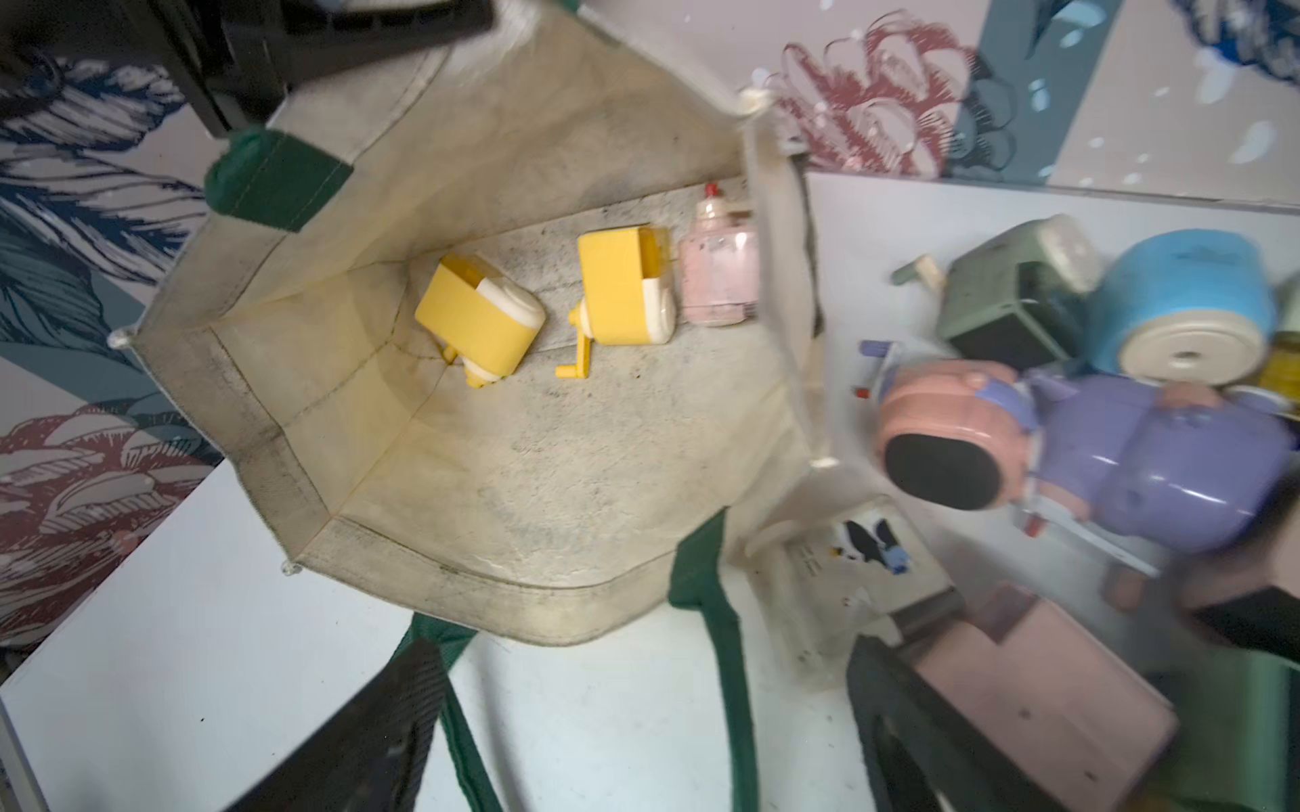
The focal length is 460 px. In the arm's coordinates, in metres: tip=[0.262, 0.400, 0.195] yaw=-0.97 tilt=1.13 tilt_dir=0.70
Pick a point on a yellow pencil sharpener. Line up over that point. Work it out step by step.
Yellow pencil sharpener: at (625, 311)
Where the gripper would land: (717, 731)
Gap right in the picture ≈ -0.044 m
Gap up in the picture ≈ 0.244 m
Picture right, in the arm's axes = (cos(yaw), sin(yaw)) = (cos(-0.97), sin(-0.97)) = (0.565, -0.825)
Picture up, in the arm's axes = (-sin(yaw), cos(yaw)) = (0.825, 0.565)
Move = gap right * picture right + gap up * picture up = -0.044 * (0.565, -0.825) + 0.244 * (0.825, 0.565) = (0.176, 0.174) m
Goal = tip + move = (0.262, 0.400) + (0.176, 0.174) = (0.438, 0.574) m
Length of the move = sqrt(0.176^2 + 0.174^2) = 0.247 m
Lined up before moving (within 0.02 m)? 0.247 >= 0.02, so no
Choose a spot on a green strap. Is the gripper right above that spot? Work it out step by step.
Green strap: at (471, 782)
Where the gripper would land: (717, 731)
Gap right in the picture ≈ -0.124 m
Gap up in the picture ≈ -0.022 m
Picture right, in the arm's axes = (cos(yaw), sin(yaw)) = (cos(-0.97), sin(-0.97)) = (0.565, -0.825)
Picture up, in the arm's axes = (-sin(yaw), cos(yaw)) = (0.825, 0.565)
Move = gap right * picture right + gap up * picture up = -0.124 * (0.565, -0.825) + (-0.022) * (0.825, 0.565) = (-0.088, 0.090) m
Goal = tip + move = (0.262, 0.400) + (-0.088, 0.090) = (0.174, 0.490) m
Length of the move = sqrt((-0.088)^2 + 0.090^2) = 0.126 m
Lined up (within 0.02 m)? 0.126 >= 0.02, so no
